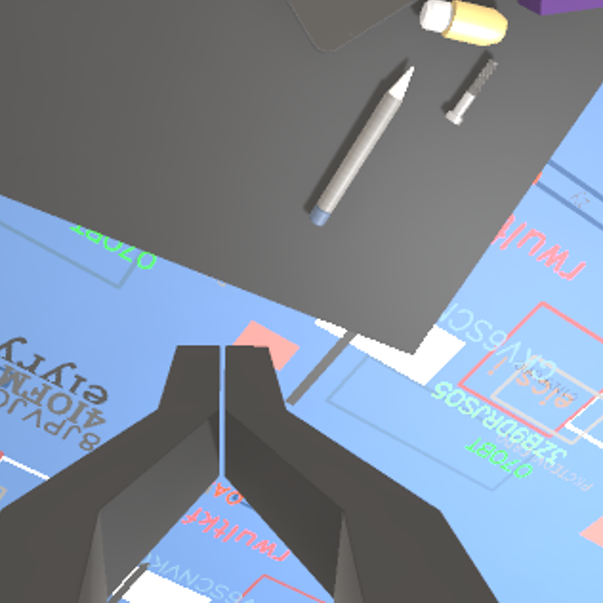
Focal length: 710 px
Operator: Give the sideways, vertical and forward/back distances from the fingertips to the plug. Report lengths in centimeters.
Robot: right 12.4 / up 2.4 / forward 26.9
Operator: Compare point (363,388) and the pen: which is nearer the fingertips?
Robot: pen
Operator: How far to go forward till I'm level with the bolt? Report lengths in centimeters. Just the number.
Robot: 28.2
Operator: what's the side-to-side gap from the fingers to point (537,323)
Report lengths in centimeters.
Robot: right 20.8
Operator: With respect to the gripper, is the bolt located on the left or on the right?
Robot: right
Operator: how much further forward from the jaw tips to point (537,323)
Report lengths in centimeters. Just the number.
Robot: 29.2
